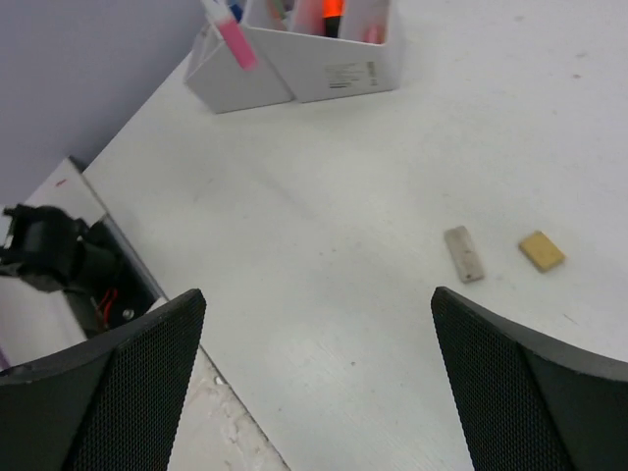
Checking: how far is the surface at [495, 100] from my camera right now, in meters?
I'd estimate 0.422 m.

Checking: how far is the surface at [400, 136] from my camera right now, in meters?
I'd estimate 0.452 m.

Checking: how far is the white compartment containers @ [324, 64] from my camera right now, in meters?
I'd estimate 0.453 m.

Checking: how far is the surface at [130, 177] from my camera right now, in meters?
I'd estimate 0.618 m.

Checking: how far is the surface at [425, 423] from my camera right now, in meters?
I'd estimate 0.337 m.

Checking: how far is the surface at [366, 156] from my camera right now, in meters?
I'd estimate 0.460 m.

